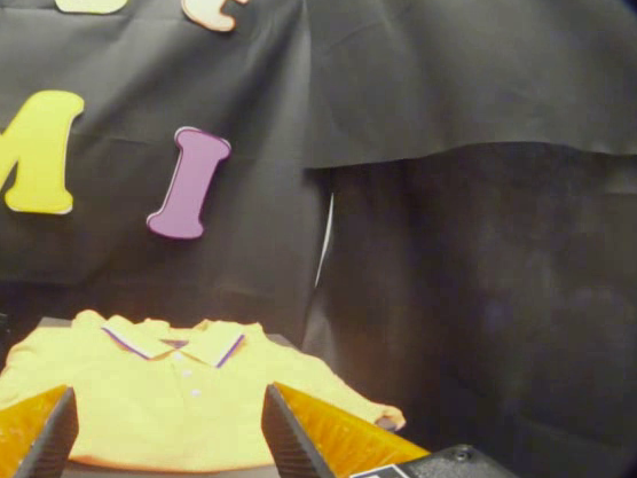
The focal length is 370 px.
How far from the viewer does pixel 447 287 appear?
64.3 centimetres

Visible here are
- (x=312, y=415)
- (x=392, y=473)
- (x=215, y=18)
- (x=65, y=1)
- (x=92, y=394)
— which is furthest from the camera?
(x=215, y=18)

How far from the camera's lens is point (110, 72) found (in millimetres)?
650

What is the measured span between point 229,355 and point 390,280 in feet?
1.422

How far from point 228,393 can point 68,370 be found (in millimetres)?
161

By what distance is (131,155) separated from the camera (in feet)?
2.331

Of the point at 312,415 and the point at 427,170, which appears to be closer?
the point at 312,415

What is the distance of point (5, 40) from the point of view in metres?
0.474

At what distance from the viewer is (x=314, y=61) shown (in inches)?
35.74

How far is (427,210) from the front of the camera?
69.1cm

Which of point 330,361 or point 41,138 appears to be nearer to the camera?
point 41,138

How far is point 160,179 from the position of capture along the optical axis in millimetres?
764

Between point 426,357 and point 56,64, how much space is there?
3.382ft

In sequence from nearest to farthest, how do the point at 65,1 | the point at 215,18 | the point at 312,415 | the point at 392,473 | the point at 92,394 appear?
the point at 392,473
the point at 312,415
the point at 92,394
the point at 65,1
the point at 215,18

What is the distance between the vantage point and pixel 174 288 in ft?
2.786

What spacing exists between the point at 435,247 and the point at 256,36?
2.483 feet

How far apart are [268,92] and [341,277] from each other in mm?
559

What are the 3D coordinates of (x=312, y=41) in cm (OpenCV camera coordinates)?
(4.0, -63.1, 91.6)

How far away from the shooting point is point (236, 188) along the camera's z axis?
0.881 meters

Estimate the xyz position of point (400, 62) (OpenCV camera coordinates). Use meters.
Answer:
(0.204, -0.395, 0.660)

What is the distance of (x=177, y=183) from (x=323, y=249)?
15.74 inches

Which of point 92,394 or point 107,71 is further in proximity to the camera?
point 107,71

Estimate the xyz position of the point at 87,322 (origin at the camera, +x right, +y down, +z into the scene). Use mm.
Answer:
(-286, 126, 391)
